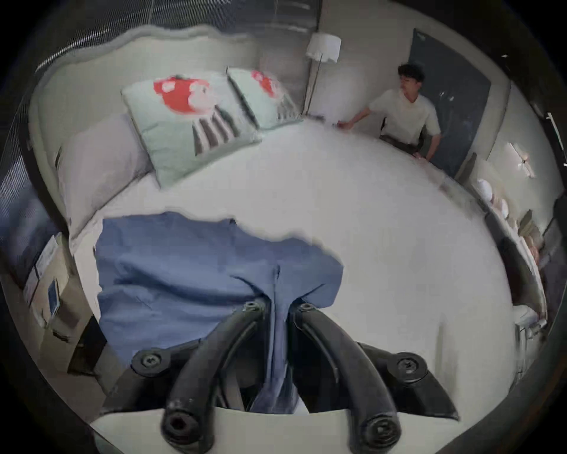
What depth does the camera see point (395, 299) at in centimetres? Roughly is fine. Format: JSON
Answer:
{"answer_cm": 24}
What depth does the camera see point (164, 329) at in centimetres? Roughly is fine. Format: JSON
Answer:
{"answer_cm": 14}
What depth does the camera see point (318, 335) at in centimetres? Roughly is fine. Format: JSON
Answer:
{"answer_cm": 7}
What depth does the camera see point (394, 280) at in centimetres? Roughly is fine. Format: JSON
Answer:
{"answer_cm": 27}
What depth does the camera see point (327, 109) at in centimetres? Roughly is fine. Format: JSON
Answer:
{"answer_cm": 213}
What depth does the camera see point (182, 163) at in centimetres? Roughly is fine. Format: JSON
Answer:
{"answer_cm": 39}
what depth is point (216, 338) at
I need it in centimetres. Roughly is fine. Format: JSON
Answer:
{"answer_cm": 6}
